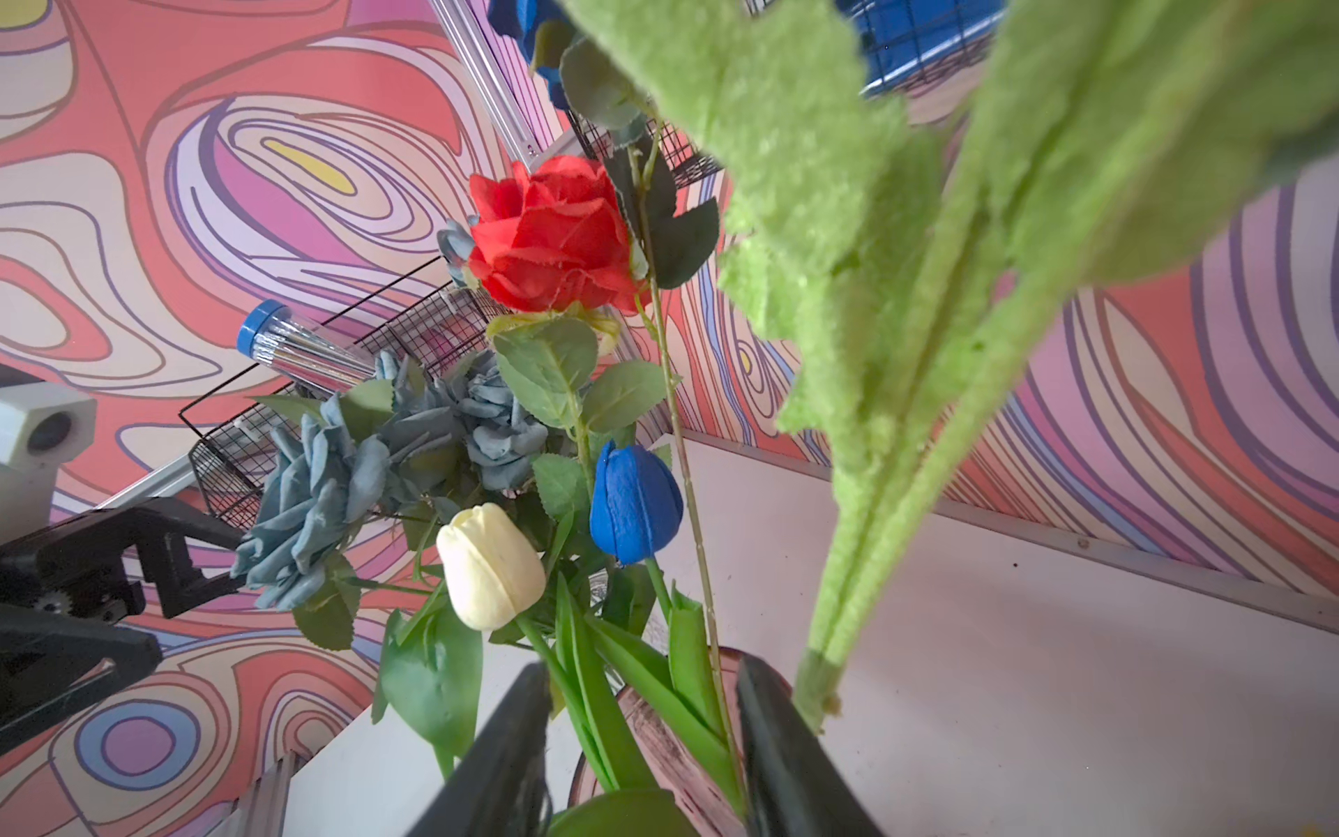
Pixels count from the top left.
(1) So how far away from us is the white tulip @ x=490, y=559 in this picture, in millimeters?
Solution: 176mm.
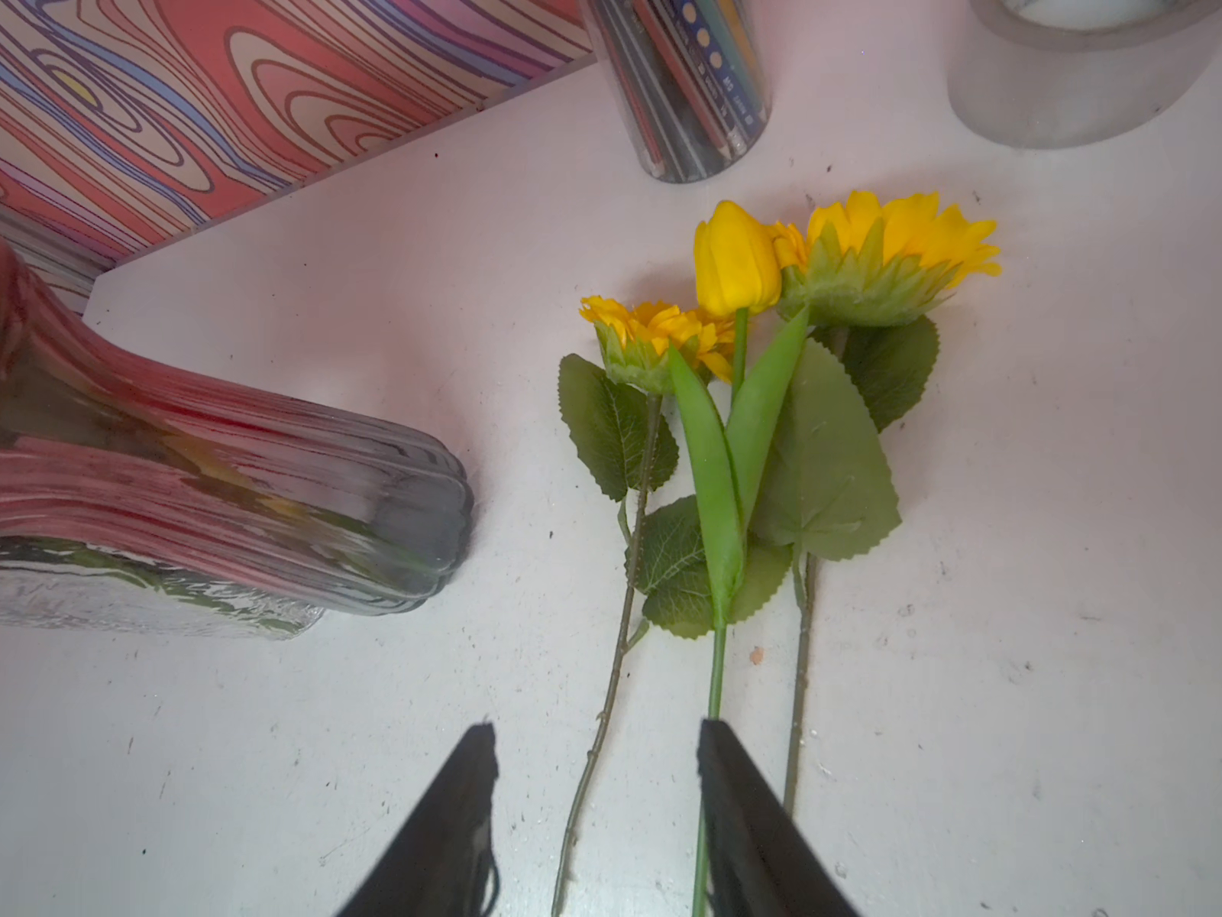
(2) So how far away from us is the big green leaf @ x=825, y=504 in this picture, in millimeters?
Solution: 215mm.
